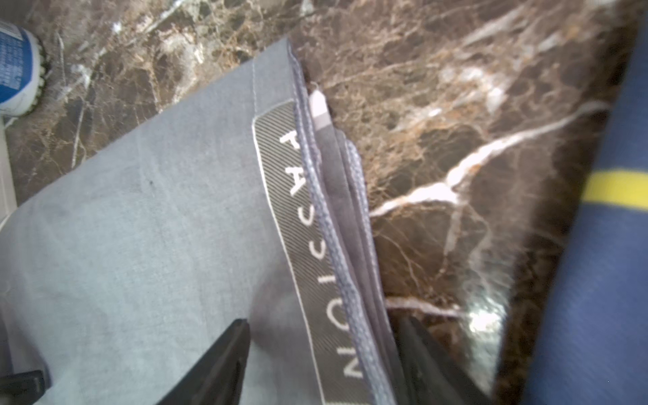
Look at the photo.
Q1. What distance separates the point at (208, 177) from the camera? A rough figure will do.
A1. 10 cm

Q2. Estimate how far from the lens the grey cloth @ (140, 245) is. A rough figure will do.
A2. 12 cm

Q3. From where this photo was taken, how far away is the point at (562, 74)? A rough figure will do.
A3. 8 cm

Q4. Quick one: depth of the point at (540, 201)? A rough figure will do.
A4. 8 cm

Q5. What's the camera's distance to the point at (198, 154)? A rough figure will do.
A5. 10 cm

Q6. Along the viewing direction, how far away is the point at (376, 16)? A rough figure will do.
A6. 10 cm

